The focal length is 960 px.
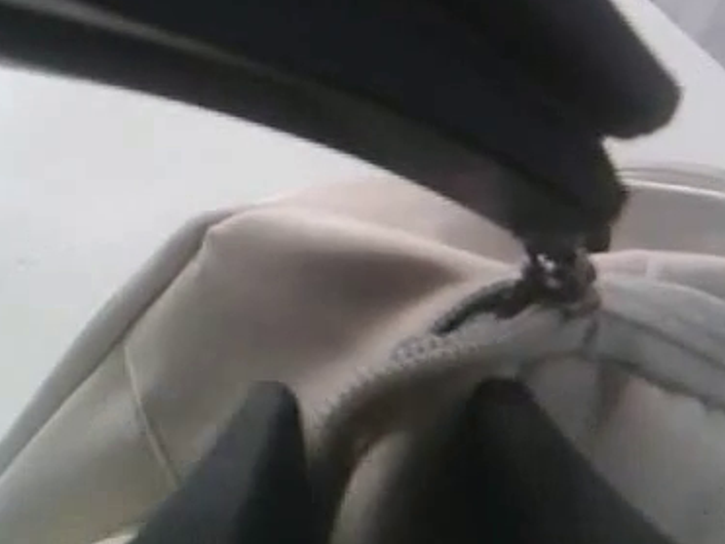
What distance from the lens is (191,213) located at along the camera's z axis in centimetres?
48.2

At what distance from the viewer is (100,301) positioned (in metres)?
0.432

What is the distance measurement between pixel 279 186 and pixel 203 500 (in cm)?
42.5

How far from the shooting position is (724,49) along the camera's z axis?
2.645 ft

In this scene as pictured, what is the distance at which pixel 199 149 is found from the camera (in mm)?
516

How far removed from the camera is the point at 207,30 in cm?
6.8

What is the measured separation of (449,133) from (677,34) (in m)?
0.718

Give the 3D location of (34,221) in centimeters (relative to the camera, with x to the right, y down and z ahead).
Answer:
(-15.5, -2.4, 45.4)

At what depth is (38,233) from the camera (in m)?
0.450

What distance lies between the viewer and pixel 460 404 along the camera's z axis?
0.113 m

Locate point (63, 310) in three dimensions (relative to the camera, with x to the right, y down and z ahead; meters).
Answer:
(-0.130, 0.017, 0.423)

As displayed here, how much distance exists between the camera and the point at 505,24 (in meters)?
0.078

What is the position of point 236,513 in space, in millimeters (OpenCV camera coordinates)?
(-11, 22, 88)

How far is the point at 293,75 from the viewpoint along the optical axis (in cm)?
7.3

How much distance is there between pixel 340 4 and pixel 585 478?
0.051 meters
